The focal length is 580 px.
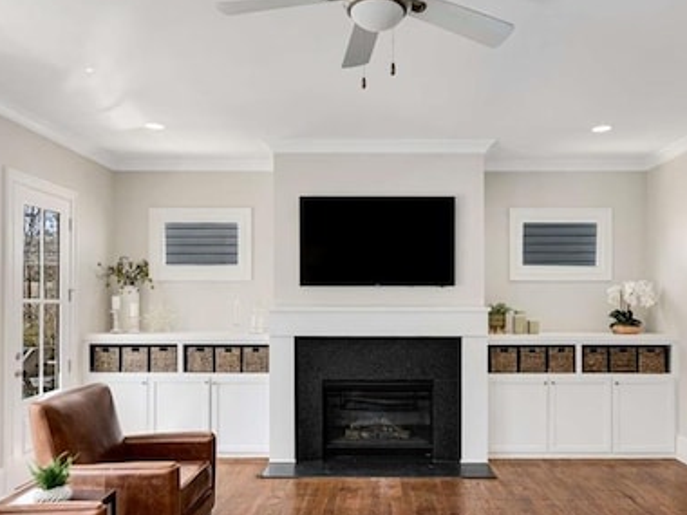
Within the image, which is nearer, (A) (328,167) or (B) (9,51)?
(B) (9,51)

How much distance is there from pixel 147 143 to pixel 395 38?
3001mm

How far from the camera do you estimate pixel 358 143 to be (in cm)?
503

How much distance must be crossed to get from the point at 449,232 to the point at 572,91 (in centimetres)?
155

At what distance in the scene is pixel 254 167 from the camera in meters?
5.85

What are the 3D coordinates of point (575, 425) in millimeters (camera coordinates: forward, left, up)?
(4917, -2066, -1493)

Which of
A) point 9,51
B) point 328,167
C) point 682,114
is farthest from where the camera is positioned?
point 328,167

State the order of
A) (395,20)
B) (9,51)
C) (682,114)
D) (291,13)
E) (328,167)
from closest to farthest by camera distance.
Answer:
1. (395,20)
2. (291,13)
3. (9,51)
4. (682,114)
5. (328,167)

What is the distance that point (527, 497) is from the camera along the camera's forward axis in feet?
13.0

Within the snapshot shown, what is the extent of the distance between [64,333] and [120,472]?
7.89 ft

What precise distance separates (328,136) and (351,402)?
89.6 inches

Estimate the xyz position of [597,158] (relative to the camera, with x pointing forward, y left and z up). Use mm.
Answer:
(5538, -2463, 952)

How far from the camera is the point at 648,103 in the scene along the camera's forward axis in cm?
399

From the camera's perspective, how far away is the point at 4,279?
4.24 meters

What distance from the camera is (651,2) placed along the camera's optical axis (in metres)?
2.63

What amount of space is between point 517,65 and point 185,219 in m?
3.64

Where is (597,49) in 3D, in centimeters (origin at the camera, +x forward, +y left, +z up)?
(314, -138, 112)

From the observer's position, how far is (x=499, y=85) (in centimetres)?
371

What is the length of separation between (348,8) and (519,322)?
3878 millimetres

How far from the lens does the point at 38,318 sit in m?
4.66

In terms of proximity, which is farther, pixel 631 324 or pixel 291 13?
pixel 631 324

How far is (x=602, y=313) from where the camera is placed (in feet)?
18.1
